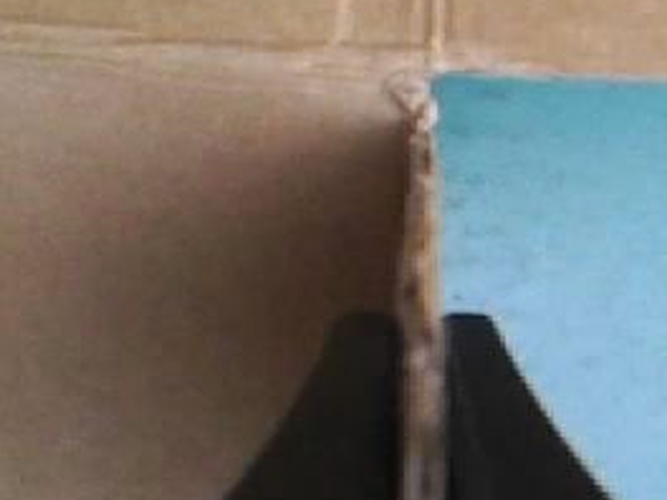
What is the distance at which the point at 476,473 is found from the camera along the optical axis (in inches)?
3.60

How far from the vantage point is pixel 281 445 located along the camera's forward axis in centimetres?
9.5

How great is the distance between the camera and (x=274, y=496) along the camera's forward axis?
3.49 inches

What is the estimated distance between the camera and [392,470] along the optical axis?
0.098 metres
